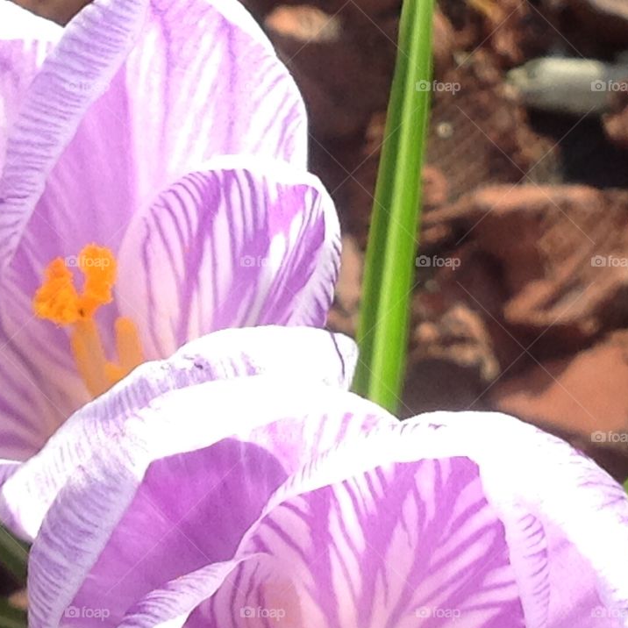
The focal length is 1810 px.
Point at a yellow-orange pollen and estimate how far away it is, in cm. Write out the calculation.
Position in the image: (82, 317)
Edges: (62, 258), (113, 384)
Apparent size = √((113 - 62)² + (384 - 258)²) = 136 px
True size ≈ 1.5 cm
Distance = focal length · true size / apparent size = 1810 · 1.5 / 136 = 20.0 cm
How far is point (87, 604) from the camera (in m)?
0.17
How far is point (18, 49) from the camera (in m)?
0.19
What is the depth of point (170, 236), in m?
0.20
